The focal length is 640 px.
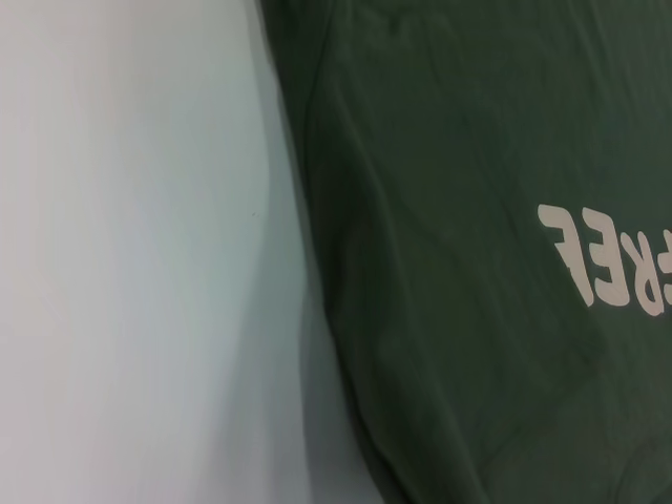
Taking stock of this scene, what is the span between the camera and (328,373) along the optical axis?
0.710ft

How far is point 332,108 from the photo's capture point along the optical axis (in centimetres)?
23.3

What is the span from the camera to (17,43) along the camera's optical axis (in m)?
0.18

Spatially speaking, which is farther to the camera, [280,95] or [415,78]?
[415,78]

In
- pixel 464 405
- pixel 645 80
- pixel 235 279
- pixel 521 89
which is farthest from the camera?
pixel 645 80

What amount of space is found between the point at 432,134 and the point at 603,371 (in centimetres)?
14.5

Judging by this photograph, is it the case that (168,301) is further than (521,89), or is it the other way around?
(521,89)

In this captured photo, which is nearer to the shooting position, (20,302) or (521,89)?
(20,302)

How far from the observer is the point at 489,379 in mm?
261

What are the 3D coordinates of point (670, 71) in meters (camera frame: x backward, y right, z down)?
(-0.475, 0.251, -0.136)

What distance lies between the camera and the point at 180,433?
17.9 cm

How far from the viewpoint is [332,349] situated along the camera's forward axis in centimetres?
22.1

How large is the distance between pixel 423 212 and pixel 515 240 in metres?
0.06

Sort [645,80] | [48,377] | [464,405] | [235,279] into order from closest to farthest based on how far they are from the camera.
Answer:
[48,377]
[235,279]
[464,405]
[645,80]

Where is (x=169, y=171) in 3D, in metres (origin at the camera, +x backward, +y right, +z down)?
(-0.198, -0.049, -0.026)

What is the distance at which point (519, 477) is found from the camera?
258 millimetres

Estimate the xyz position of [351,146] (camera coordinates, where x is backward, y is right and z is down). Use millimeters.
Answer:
(-226, 8, -39)

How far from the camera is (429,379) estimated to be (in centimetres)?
21.0

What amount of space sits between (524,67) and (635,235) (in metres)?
0.12

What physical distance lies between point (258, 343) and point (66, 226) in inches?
2.62

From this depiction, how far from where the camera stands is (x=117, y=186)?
0.612 ft

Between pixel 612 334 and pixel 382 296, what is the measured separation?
17.8cm

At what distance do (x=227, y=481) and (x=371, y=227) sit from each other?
0.09m
